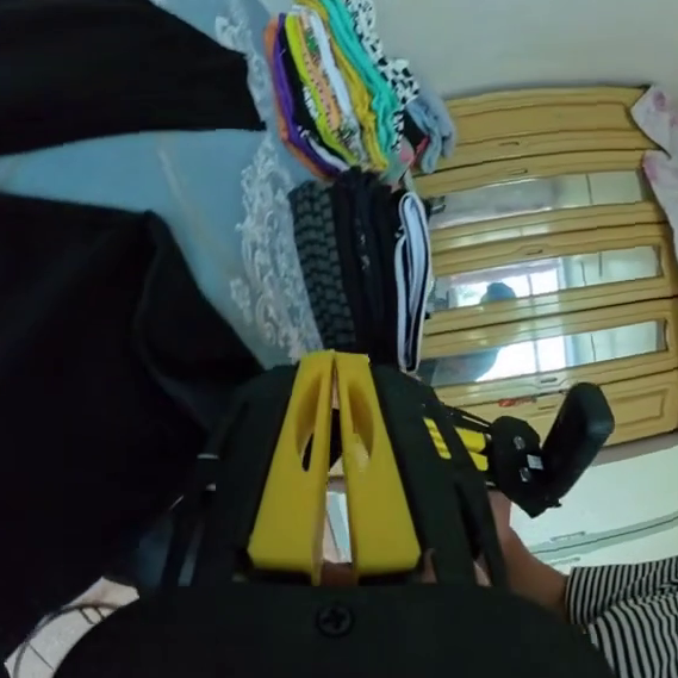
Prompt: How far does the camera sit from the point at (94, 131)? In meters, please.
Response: 0.241

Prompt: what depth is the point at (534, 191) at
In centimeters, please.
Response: 153.6

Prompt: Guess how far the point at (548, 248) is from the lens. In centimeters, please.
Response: 155.0

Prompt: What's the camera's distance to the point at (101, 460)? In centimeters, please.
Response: 21.2

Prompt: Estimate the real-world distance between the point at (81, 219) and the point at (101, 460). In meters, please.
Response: 0.201

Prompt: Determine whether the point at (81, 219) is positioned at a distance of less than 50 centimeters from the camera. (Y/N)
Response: Y

